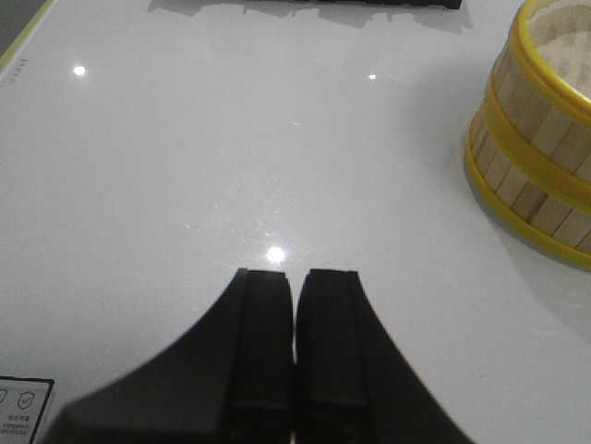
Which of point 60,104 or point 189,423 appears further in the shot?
point 60,104

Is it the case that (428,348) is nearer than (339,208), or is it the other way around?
(428,348)

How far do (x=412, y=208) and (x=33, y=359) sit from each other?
0.306 meters

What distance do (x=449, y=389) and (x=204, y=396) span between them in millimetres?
275

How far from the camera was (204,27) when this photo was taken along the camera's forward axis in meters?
0.561

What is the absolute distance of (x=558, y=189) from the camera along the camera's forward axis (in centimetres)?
32.5

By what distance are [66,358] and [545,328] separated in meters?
0.334

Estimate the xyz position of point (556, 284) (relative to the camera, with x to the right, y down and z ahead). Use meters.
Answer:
(0.198, 0.063, 0.349)

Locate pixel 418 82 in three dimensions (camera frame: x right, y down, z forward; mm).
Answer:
(135, -130, 501)

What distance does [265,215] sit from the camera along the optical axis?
0.384 m

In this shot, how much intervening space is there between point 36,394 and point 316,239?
220mm

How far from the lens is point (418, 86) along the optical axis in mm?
497

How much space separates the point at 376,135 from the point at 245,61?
182 mm

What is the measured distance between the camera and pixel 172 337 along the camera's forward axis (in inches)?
12.44

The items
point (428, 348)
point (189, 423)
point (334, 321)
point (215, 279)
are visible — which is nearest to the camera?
point (189, 423)

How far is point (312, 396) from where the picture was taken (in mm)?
73

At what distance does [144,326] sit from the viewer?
322 mm

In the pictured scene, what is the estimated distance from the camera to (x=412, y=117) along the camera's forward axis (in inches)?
18.30

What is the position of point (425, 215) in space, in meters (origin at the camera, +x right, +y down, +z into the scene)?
(0.110, 0.012, 0.387)

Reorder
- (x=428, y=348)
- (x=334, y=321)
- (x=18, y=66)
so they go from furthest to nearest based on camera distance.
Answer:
1. (x=18, y=66)
2. (x=428, y=348)
3. (x=334, y=321)

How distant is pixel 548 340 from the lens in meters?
0.321

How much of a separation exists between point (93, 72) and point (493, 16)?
0.493 metres
